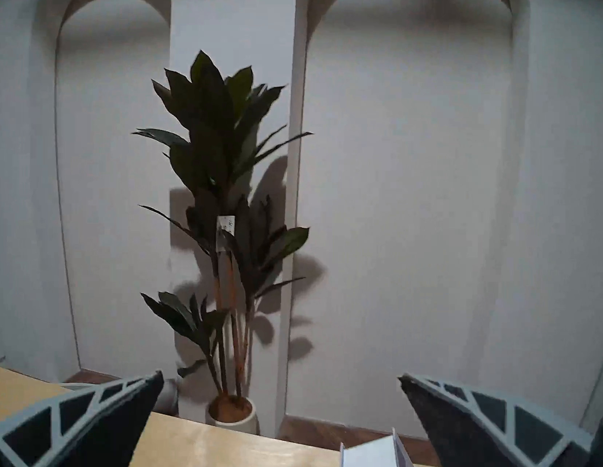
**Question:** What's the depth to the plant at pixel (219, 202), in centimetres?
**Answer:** Roughly 125.3 centimetres from the viewpoint.

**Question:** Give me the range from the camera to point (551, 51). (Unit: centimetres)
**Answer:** Maybe 109.6 centimetres.

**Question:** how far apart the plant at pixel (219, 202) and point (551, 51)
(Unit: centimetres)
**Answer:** Straight line: 123.9 centimetres.

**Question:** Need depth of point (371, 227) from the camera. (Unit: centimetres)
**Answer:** About 149.3 centimetres.

